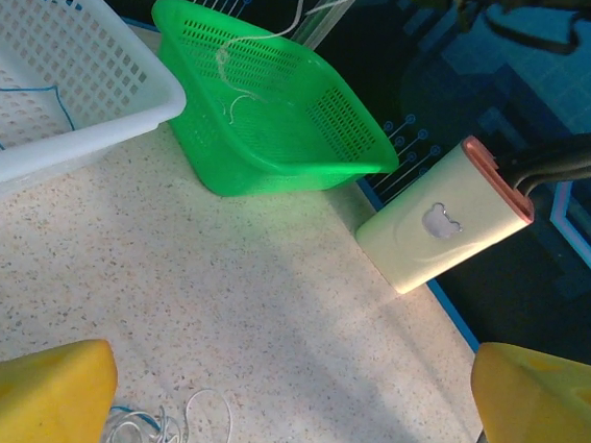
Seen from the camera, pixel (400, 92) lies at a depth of 73 cm.
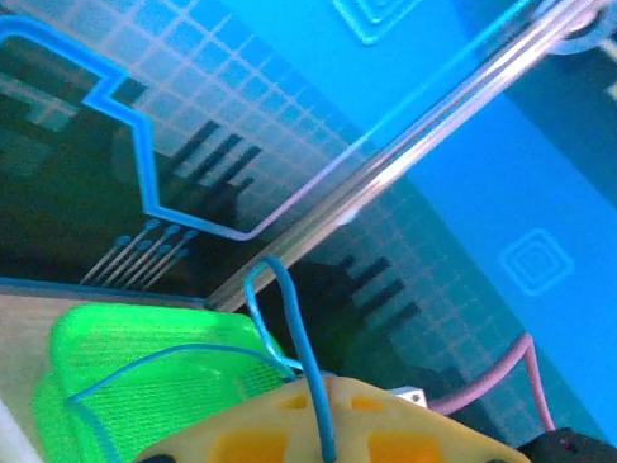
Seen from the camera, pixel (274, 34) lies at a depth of 51 cm.
